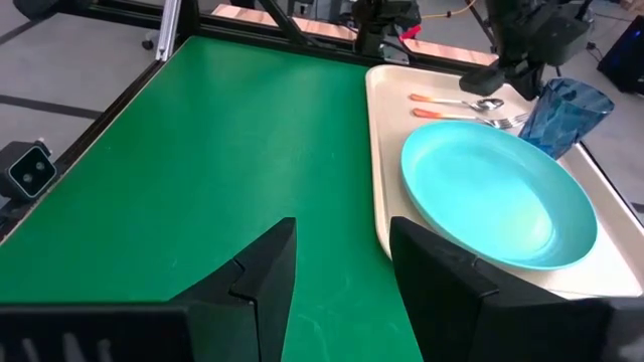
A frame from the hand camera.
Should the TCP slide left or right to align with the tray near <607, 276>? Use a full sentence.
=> To grasp the tray near <607, 276>, the jaws have to slide right.
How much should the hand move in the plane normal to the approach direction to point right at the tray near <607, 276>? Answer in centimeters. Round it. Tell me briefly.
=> You'd move 33 cm to the right and 19 cm down.
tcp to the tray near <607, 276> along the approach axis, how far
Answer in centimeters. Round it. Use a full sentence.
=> Counting only the direction the gripper points, the tray near <607, 276> is ahead of the jaw tips by 22 cm.
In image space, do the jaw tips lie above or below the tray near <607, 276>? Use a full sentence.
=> The jaw tips appear above the tray near <607, 276> in the photo.
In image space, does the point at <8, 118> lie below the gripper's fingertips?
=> No.
